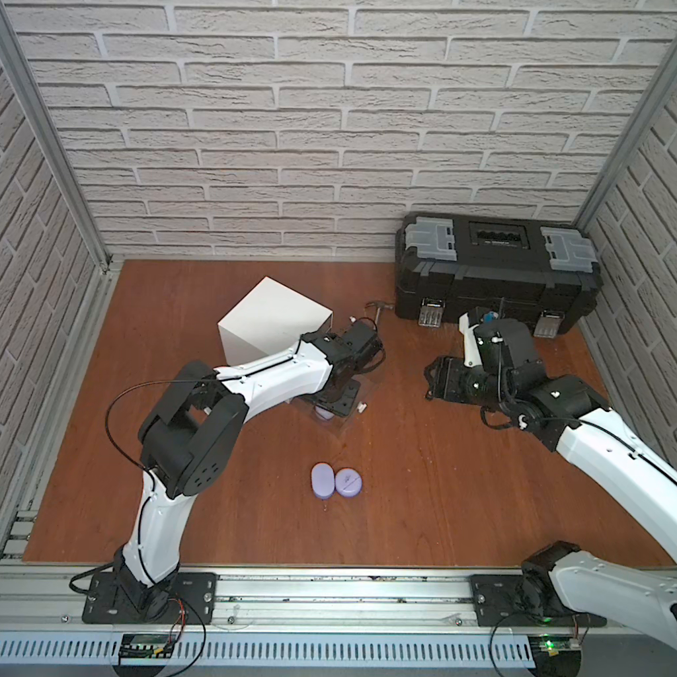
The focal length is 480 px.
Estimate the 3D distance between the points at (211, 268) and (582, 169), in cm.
88.3
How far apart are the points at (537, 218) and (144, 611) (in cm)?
112.1
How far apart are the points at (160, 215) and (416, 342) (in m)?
0.677
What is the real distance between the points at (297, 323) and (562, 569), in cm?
55.9
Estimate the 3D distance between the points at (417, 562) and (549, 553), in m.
0.210
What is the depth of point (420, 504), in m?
0.847
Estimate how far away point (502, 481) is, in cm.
88.0
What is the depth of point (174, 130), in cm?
99.7
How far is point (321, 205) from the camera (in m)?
1.142
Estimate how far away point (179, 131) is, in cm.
99.8
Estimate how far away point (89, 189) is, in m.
1.096
